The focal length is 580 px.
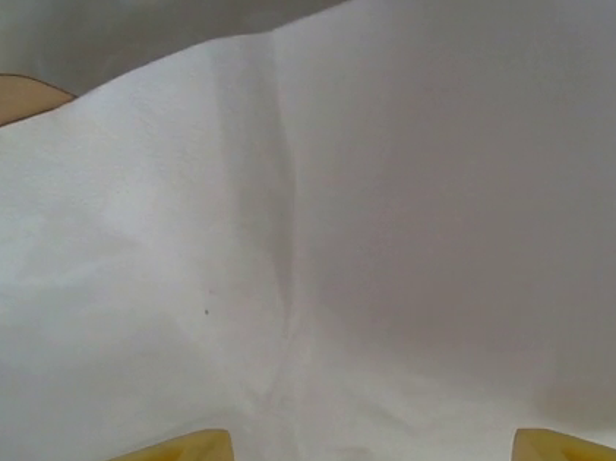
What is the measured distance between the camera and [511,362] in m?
0.11

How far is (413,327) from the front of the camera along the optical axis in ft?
0.38

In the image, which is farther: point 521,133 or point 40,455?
point 40,455

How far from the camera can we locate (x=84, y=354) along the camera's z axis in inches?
5.61

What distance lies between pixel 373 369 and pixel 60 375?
7.7 centimetres

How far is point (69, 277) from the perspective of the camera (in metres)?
0.14

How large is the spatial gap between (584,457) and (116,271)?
0.11 metres

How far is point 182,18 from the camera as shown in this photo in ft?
0.61

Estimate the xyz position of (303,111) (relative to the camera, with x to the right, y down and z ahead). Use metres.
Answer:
(-0.001, -0.026, 0.127)

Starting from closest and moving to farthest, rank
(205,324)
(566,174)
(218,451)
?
1. (218,451)
2. (566,174)
3. (205,324)

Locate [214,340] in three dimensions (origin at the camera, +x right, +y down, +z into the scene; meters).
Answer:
(-0.021, 0.025, 0.132)

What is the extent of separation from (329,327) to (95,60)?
0.12 meters

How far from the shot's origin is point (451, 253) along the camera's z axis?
0.12 meters

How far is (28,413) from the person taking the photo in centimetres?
14.6

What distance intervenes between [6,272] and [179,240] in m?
0.05

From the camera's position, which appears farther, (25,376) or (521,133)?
(25,376)

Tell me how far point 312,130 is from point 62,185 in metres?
0.06

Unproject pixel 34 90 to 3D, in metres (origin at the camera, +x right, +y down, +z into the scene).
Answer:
(-0.064, -0.033, 0.142)

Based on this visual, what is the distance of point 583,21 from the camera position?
103 millimetres

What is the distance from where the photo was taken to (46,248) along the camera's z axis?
0.15m

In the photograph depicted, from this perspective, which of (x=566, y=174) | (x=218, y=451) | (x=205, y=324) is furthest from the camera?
(x=205, y=324)

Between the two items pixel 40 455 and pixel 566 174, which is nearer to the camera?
pixel 566 174

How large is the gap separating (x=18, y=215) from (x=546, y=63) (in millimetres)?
127
